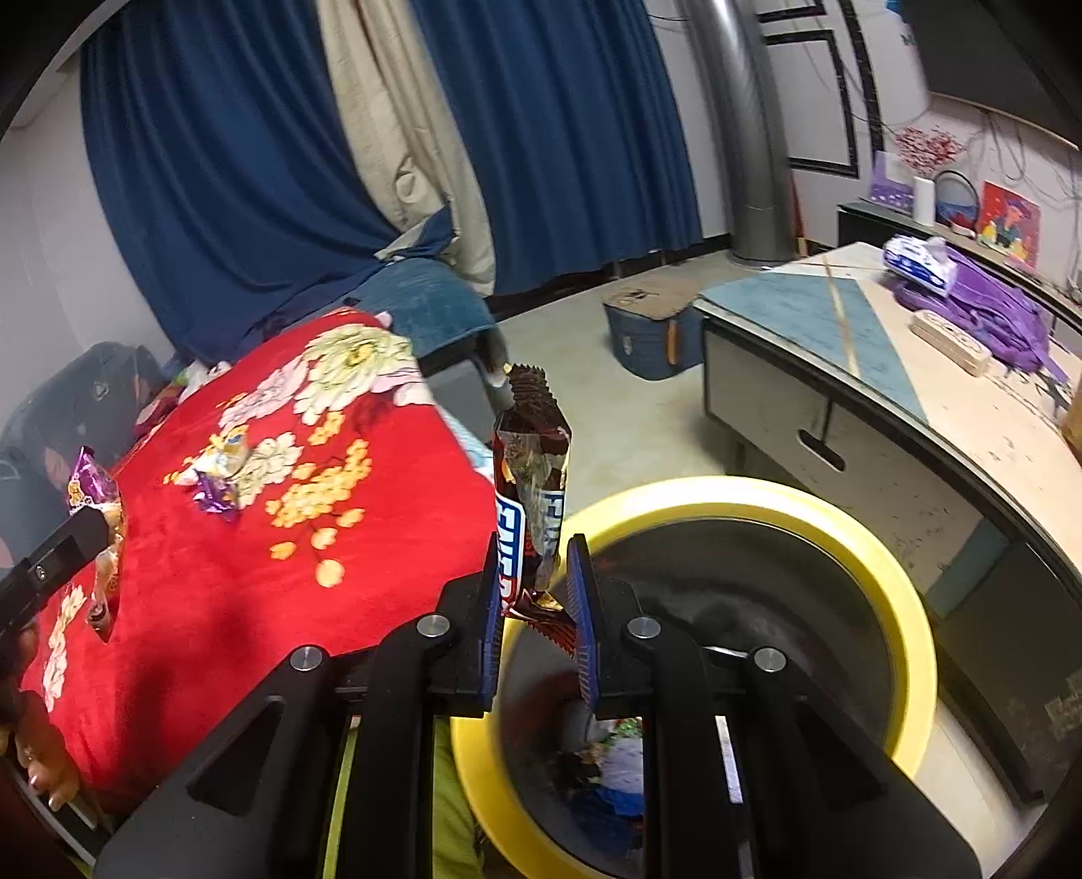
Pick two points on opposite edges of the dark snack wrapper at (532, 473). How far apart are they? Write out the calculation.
True size ≈ 6.5 cm
Endpoints: (530, 366), (535, 628)
Size in pixels = √((535 − 530)² + (628 − 366)²) = 262 px
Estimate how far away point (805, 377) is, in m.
0.52
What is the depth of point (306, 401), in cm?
38.3
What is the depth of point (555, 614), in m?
0.10
